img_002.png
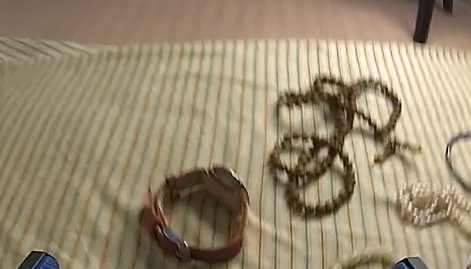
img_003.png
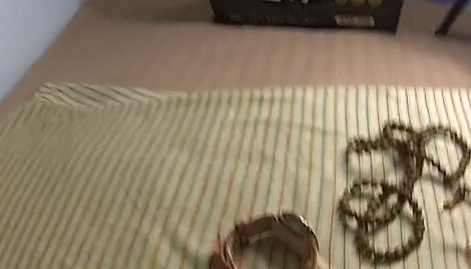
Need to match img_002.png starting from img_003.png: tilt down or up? Down
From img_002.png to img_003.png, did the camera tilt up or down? Up
